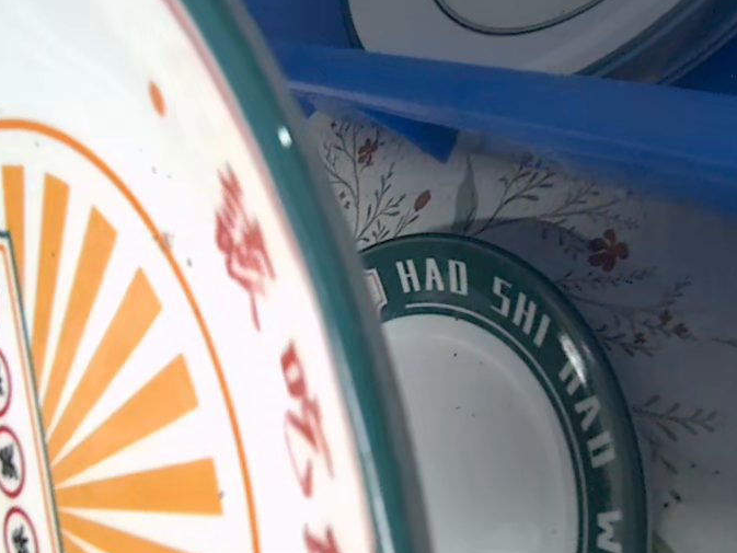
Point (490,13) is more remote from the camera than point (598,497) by 6.8 centimetres.
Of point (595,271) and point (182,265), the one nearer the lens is point (182,265).
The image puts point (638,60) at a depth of 23.0 centimetres.
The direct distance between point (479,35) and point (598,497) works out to 16.5 centimetres.
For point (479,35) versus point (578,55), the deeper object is point (479,35).
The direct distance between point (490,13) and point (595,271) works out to 10.1 centimetres.
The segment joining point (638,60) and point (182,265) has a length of 17.9 centimetres.
